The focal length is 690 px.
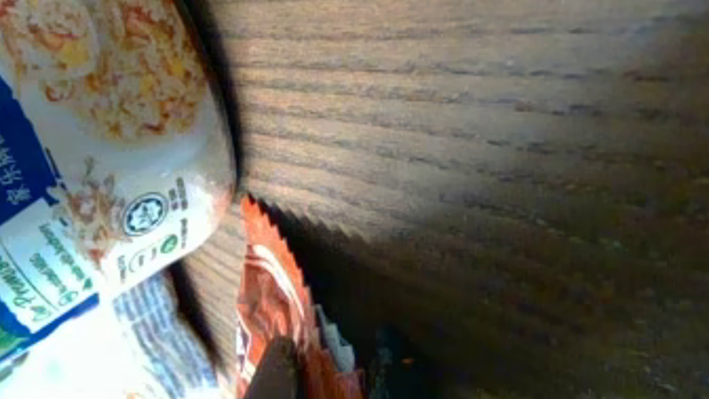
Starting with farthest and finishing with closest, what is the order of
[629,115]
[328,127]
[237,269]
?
[237,269], [328,127], [629,115]

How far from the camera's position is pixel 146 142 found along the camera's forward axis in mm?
91

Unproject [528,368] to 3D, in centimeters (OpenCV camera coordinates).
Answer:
(1.8, 1.7, 7.3)

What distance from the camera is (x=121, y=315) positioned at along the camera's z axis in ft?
0.532

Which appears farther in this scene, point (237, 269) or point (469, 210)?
point (237, 269)

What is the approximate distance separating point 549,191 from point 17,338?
0.239ft

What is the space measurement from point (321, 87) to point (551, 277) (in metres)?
0.032

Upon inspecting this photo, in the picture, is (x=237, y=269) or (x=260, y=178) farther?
(x=237, y=269)

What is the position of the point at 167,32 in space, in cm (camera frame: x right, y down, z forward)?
(-2.5, -2.3, 9.0)

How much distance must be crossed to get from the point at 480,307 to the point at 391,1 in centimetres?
3.4

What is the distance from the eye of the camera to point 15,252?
84 mm

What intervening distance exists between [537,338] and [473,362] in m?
0.013

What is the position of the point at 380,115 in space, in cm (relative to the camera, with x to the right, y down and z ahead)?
(0.3, -0.9, 7.0)

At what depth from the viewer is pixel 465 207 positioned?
0.221 ft

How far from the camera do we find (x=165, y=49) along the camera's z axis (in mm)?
90

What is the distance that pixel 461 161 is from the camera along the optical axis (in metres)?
0.064

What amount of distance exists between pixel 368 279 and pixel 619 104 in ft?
0.161

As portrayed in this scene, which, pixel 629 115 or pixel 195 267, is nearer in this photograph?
pixel 629 115

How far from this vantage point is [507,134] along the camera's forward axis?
2.26 inches

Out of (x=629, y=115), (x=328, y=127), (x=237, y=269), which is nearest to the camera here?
(x=629, y=115)

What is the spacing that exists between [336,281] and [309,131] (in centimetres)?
2.5

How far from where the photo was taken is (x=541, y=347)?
0.069 m

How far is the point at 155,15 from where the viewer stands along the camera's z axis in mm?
89
